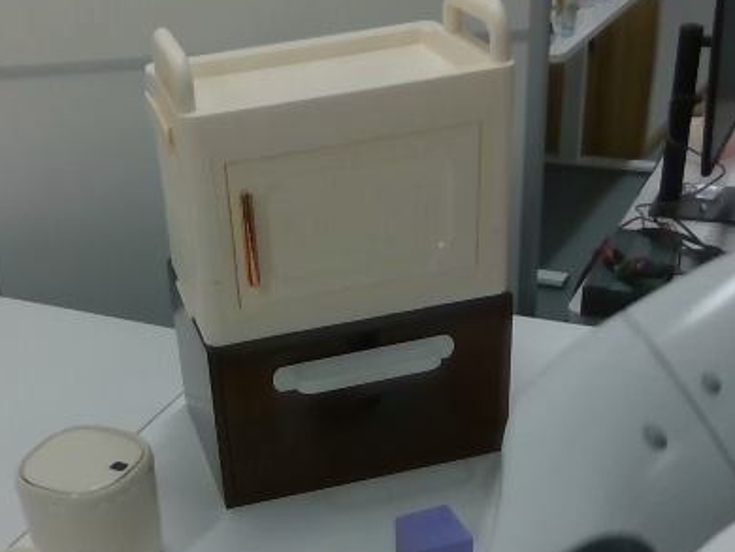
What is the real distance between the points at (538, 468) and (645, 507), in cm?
4.8
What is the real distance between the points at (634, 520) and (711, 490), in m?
0.041
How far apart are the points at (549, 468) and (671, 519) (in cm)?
5.6
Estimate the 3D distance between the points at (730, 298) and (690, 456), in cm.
7.2
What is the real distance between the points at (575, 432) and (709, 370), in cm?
6.1
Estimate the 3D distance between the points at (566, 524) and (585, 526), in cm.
0.8
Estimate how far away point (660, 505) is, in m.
0.496
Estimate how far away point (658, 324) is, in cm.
51.3
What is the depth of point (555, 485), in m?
0.501
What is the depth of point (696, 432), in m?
0.494
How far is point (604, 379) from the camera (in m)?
0.514
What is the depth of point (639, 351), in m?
0.511
